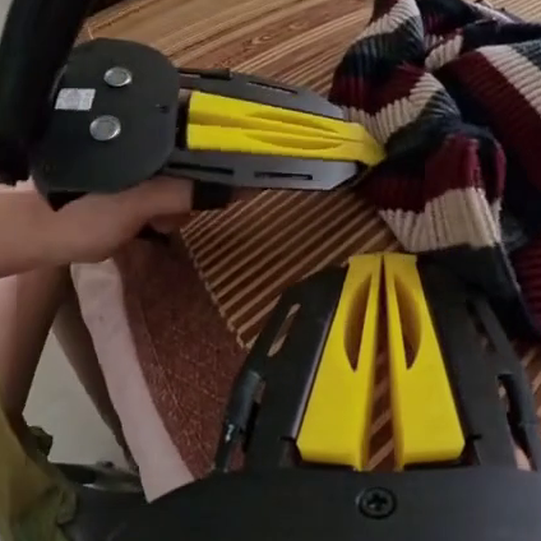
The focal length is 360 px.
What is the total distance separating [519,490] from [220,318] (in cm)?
18.1

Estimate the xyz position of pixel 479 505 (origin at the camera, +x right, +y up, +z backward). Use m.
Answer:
(0.028, -0.037, -0.042)

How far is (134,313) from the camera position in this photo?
237 millimetres

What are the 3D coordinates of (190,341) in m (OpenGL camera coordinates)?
(-0.047, -0.041, -0.210)

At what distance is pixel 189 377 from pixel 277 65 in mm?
337

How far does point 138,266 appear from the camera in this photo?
255 millimetres

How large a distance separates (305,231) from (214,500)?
179 millimetres

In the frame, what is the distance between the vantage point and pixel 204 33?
1.650 ft

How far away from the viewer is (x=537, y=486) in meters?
0.04

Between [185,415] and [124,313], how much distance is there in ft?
0.28

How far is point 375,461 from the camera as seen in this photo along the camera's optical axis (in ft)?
0.45

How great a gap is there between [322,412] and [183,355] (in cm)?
15.0

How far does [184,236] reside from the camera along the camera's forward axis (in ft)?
0.83

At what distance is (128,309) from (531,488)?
0.24 metres

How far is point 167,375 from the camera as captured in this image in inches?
8.05

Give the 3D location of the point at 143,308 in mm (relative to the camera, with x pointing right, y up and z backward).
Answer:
(-84, -25, -236)

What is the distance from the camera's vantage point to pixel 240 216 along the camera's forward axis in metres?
0.25

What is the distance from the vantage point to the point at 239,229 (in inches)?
9.46
